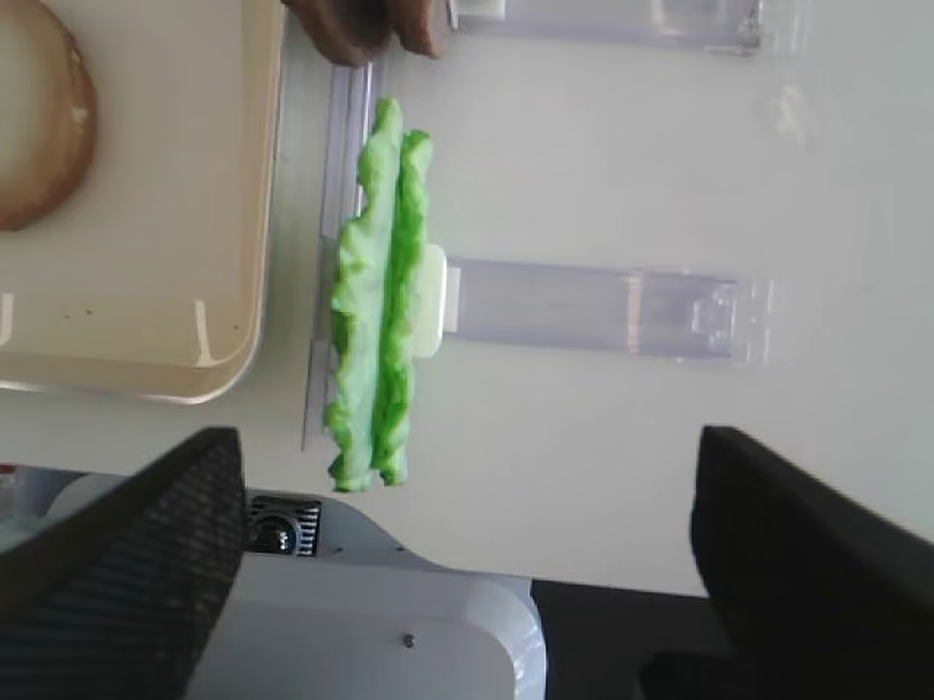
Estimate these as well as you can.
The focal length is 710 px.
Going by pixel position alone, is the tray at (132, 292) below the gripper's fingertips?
No.
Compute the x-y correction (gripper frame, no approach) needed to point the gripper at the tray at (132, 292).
Left by 5.4 inches, then down by 1.1 inches.
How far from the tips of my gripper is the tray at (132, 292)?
8.9 inches.
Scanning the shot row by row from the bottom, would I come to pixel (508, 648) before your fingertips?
Yes.
